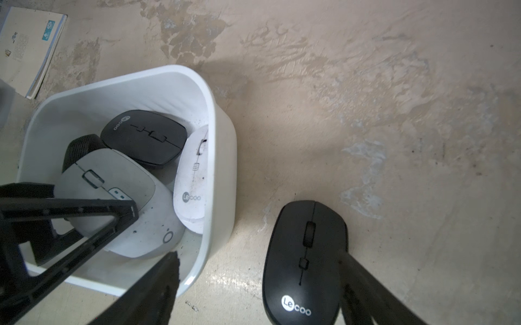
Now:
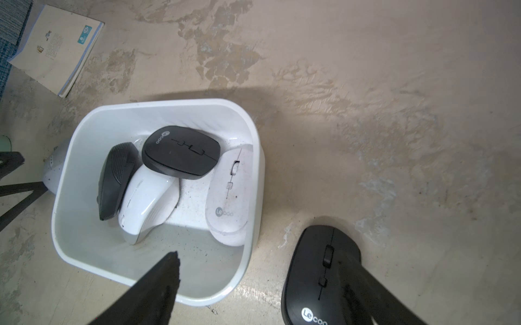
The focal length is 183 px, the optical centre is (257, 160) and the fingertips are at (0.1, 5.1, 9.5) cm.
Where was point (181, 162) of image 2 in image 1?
[141, 150]
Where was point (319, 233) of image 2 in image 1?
[299, 210]
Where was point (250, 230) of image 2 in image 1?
[211, 211]
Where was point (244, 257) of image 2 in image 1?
[203, 242]
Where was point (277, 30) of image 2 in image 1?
out of view
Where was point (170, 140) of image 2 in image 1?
[129, 125]
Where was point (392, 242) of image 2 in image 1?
[384, 212]
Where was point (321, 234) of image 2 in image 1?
[301, 210]
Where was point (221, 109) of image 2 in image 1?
[177, 78]
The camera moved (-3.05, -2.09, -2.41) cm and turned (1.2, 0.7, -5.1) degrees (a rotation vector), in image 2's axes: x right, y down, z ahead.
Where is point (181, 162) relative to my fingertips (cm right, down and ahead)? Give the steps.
In image 1: (141, 150)
Lens distortion: small
Without the rotation = (141, 150) rotated by (-1.2, -0.7, 5.1) degrees = (139, 143)
Parallax in x = 139 - 181 = -42 px
Pixels from centre = 139 - 257 = -118 px
Depth = (focal length * move right - pixels from centre * move ahead) / parallax = (183 * (-3.05) - (-118) * (-2.41)) / (-42) = (-558.15 - 284.38) / (-42) = -842.53 / (-42) = 20.1 cm
Right of the camera = (x - centre x) * depth / focal length = (181 - 257) * 20.1 / 183 = -8.3 cm
Down from the camera = (y - centre y) * depth / focal length = (162 - 160) * 20.1 / 183 = 0.2 cm
Offset = (right, down, depth) - fingertips = (-8.3, 0.2, 20.1) - (0.1, 5.1, 9.5) = (-8.4, -4.9, 10.6) cm
If I closed now, would that point be between the fingertips? no
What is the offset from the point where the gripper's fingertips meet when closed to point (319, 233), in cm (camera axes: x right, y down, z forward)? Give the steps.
In image 1: (299, 210)
Lens distortion: small
Without the rotation = (299, 210) rotated by (-1.2, -0.7, 5.1) degrees = (292, 217)
Parallax in x = 292 - 319 = -27 px
Pixels from centre = 292 - 257 = 35 px
Depth = (focal length * move right - pixels from centre * move ahead) / parallax = (183 * (-3.05) - 35 * (-2.41)) / (-27) = (-558.15 - (-84.35)) / (-27) = -473.8 / (-27) = 17.5 cm
Right of the camera: about 6.0 cm
Down from the camera: about 6.6 cm
Offset = (right, down, depth) - fingertips = (6.0, 6.6, 17.5) - (0.1, 5.1, 9.5) = (5.9, 1.5, 8.0) cm
If I closed now, would that point be between the fingertips? no
